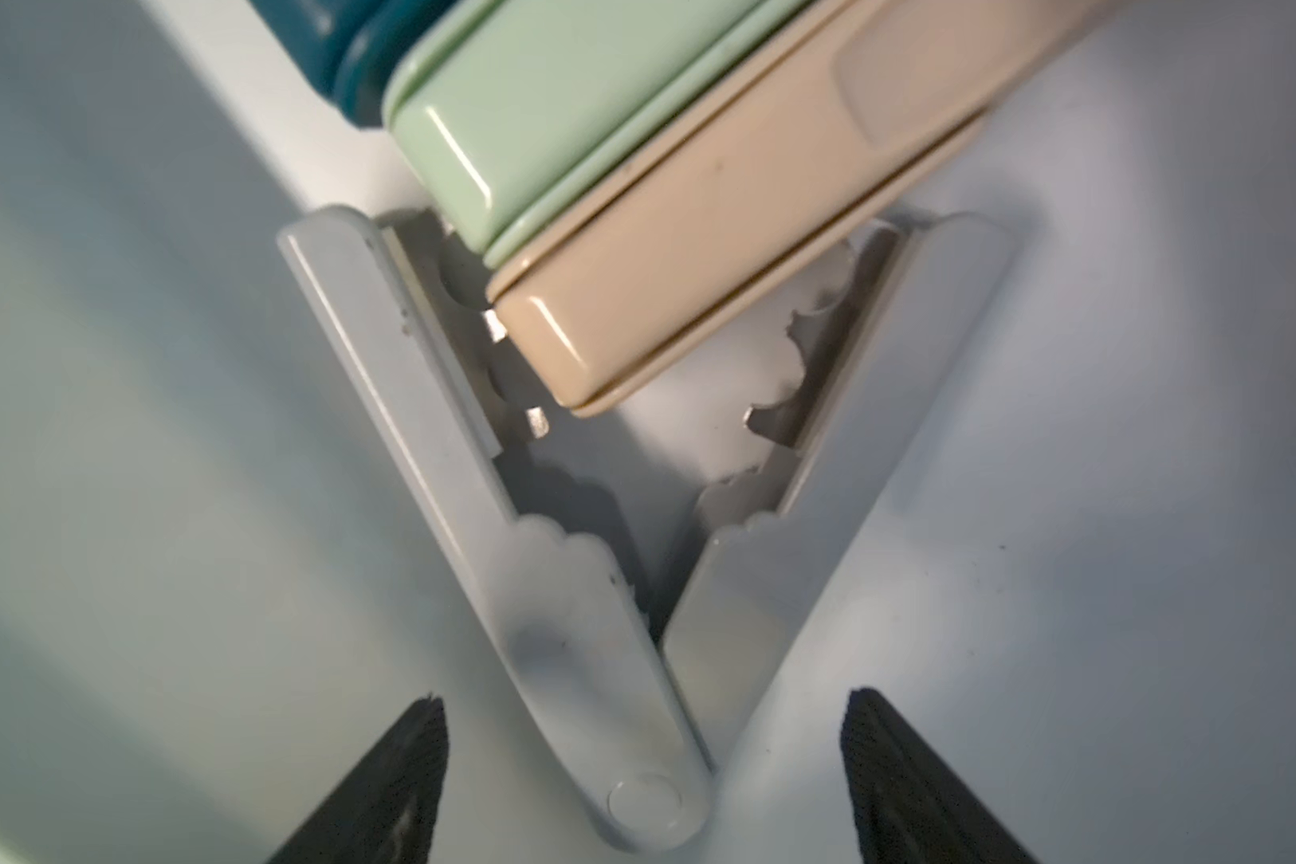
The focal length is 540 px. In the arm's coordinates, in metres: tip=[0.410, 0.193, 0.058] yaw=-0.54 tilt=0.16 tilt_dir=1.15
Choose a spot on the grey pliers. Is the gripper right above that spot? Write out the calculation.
Grey pliers: at (587, 639)
Going straight down, the gripper lands at: (645, 683)
Gap right in the picture ~ -0.011 m
Gap up in the picture ~ 0.009 m
Picture right, in the arm's axes = (cos(yaw), sin(yaw)) = (cos(-0.54), sin(-0.54)) = (0.858, -0.514)
Picture up, in the arm's axes = (-sin(yaw), cos(yaw)) = (0.514, 0.858)
Move = gap right * picture right + gap up * picture up = -0.011 * (0.858, -0.514) + 0.009 * (0.514, 0.858) = (-0.005, 0.013) m
Goal = tip + move = (0.410, 0.193) + (-0.005, 0.013) = (0.405, 0.206) m
Length of the move = sqrt((-0.005)**2 + 0.013**2) = 0.014 m
Lined up (within 0.02 m)? 0.014 < 0.02, so yes
